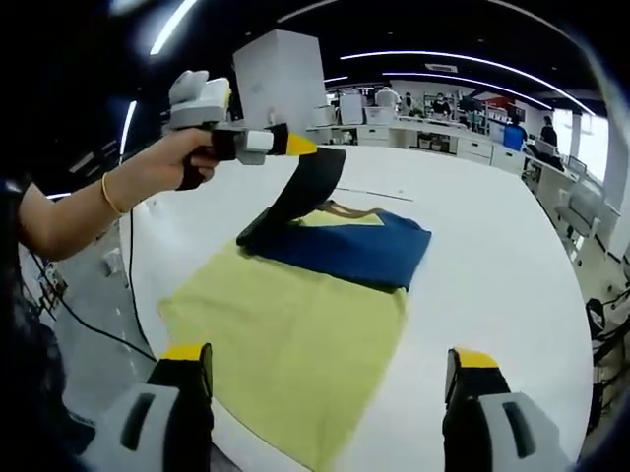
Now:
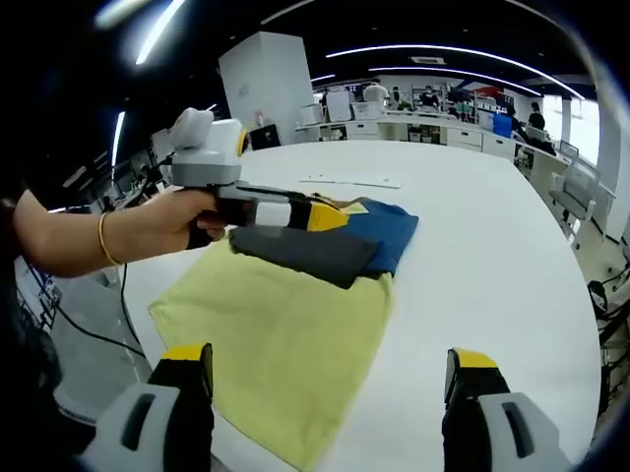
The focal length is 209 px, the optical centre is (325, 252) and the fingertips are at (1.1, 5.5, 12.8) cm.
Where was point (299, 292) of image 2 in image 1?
[314, 298]
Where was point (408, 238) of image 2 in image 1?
[421, 253]
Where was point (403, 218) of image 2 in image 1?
[416, 233]
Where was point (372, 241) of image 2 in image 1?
[387, 254]
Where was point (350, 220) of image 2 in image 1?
[366, 231]
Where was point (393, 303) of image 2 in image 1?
[407, 316]
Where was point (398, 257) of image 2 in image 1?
[412, 272]
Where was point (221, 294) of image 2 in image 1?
[233, 295]
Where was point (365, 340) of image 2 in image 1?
[379, 351]
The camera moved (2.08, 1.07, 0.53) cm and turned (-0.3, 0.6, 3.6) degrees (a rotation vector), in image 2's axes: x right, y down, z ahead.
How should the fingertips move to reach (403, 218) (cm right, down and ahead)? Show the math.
In image 1: (416, 233)
Lens distortion: small
Corrected for the turn = (416, 233) rotated by (0.3, -0.6, -3.6) degrees = (412, 226)
Disparity in x = 412 - 403 = 9 px, too small to triangulate
Estimated depth ~ 33.5 cm
Right of the camera ~ 13.3 cm
Down from the camera ~ -5.7 cm
Offset = (right, down, depth) - fingertips = (13.3, -5.7, 33.5) - (1.1, 5.5, 12.8) = (12.2, -11.2, 20.7) cm
Is that point where the fingertips would close? no
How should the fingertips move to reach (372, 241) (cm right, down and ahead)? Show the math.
In image 1: (387, 254)
Lens distortion: small
Corrected for the turn = (387, 254) rotated by (0.3, -0.6, -3.6) degrees = (385, 249)
Disparity in x = 385 - 372 = 13 px
Pixels from centre = 385 - 325 = 60 px
Depth = (focal length * move right - pixels from centre * move ahead) / disparity = (209 * 2.08 - 60 * 0.53) / 13 = (434.72 - 31.8) / 13 = 402.92 / 13 = 31.0 cm
Right of the camera ~ 7.2 cm
Down from the camera ~ -1.6 cm
Offset = (right, down, depth) - fingertips = (7.2, -1.6, 31.0) - (1.1, 5.5, 12.8) = (6.1, -7.1, 18.2) cm
Is that point where the fingertips would close? no
